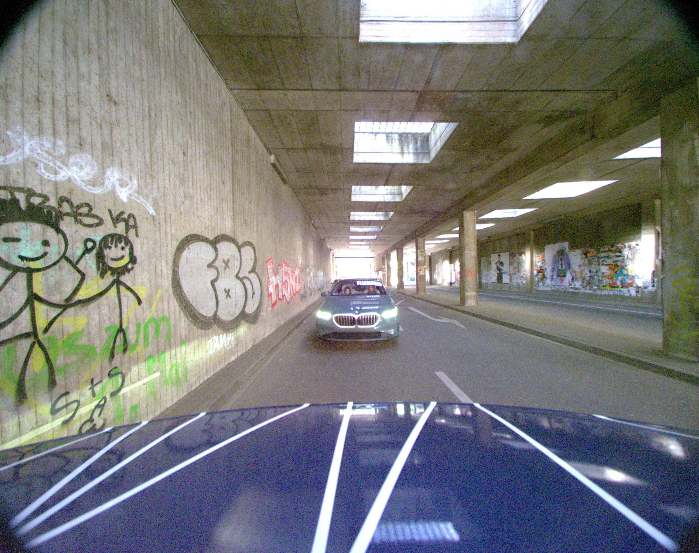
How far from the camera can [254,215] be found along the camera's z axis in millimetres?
5597

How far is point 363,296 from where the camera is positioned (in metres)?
8.64

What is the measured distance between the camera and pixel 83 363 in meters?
1.96

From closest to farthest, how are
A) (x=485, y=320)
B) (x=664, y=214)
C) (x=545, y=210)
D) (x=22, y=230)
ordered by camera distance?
1. (x=22, y=230)
2. (x=664, y=214)
3. (x=485, y=320)
4. (x=545, y=210)

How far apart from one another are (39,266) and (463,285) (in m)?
11.3

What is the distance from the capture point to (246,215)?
520 cm

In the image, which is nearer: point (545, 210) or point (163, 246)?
point (163, 246)

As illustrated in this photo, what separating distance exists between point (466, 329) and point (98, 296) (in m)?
7.77

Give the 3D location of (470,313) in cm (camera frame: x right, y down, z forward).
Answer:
(461, 130, 948)

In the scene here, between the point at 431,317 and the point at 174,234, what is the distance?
28.2 feet

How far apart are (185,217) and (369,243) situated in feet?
76.9

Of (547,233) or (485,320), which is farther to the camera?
(547,233)

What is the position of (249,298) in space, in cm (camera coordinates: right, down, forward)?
(-218, 40, 524)

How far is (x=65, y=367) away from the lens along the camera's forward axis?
1835 mm

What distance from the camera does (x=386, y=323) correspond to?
513 centimetres

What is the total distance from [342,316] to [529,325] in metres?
5.64

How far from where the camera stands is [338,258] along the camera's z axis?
4608 cm

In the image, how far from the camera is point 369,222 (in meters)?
14.8

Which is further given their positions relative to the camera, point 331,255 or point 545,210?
point 331,255

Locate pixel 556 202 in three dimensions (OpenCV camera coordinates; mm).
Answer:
(9515, -3562, 11369)

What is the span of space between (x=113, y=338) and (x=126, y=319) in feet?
0.61

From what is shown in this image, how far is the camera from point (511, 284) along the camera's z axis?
20233 mm

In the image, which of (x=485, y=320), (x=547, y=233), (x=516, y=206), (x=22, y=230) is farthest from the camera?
(x=547, y=233)
